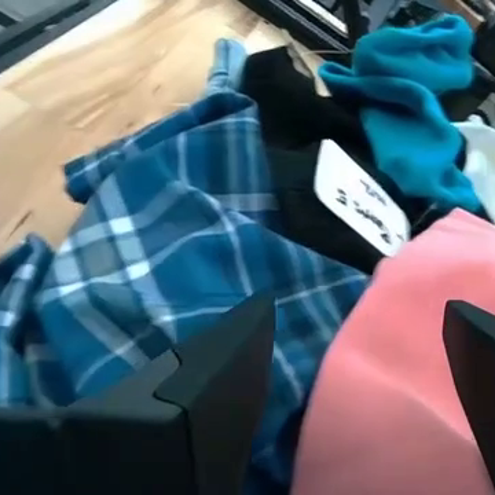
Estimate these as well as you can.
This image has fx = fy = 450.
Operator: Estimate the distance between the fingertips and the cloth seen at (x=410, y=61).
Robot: 164mm.
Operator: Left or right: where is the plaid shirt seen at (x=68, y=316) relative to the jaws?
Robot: Left.
